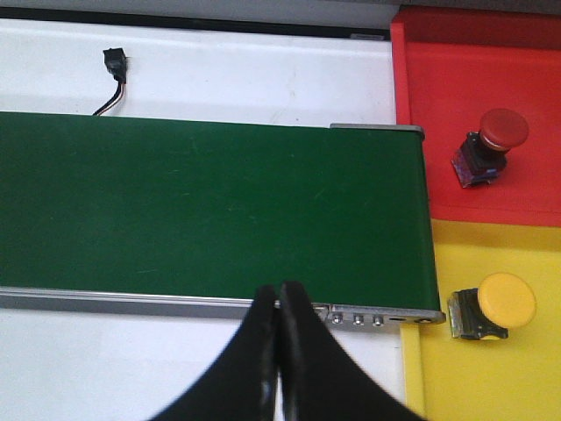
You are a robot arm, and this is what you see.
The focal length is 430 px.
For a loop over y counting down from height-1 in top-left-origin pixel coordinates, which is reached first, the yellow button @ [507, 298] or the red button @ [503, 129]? the yellow button
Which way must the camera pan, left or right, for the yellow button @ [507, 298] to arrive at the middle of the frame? right
